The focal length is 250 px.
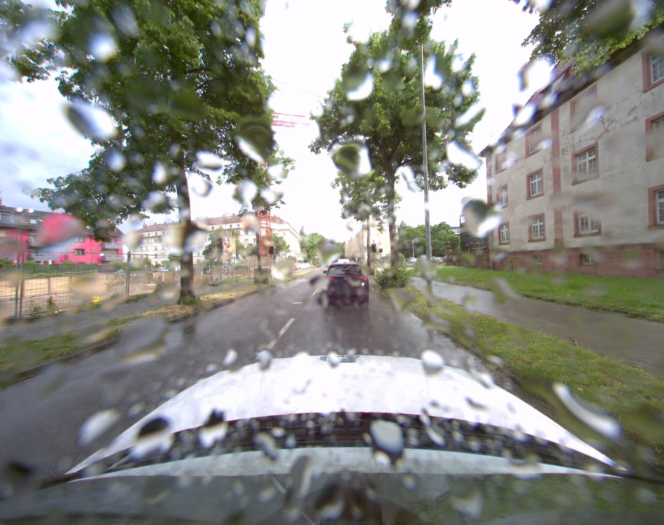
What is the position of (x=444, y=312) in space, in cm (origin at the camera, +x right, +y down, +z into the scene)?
(297, 138, 683)

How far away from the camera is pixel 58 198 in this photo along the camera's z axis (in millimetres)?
6789

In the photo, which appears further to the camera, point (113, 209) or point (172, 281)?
point (172, 281)

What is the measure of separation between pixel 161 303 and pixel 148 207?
13.4 feet

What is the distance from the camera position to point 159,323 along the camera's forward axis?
21.9 ft

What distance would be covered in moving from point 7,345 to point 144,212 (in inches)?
181

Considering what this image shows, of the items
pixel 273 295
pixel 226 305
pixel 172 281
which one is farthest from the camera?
pixel 172 281

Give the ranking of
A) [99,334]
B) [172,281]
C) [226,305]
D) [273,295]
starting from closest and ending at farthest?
[99,334]
[226,305]
[273,295]
[172,281]

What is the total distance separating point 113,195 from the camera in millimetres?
7128

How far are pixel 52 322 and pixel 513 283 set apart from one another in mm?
16165

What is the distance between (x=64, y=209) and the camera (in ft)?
22.0

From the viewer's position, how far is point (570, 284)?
9258 millimetres

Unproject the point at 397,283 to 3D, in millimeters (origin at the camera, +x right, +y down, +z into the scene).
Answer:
(3139, 1148, 12728)

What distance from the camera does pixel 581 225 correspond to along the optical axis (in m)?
15.7

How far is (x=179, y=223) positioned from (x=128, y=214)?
1.61 meters

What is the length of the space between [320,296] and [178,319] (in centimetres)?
439

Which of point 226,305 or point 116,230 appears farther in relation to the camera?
point 226,305

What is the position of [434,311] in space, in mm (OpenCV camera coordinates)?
(2757, 1413, 7019)

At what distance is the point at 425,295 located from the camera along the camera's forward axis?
9.80m

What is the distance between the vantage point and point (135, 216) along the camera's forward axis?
780 centimetres

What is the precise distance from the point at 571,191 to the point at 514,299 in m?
13.5

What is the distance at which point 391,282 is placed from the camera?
42.5 ft

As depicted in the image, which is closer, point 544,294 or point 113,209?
point 113,209
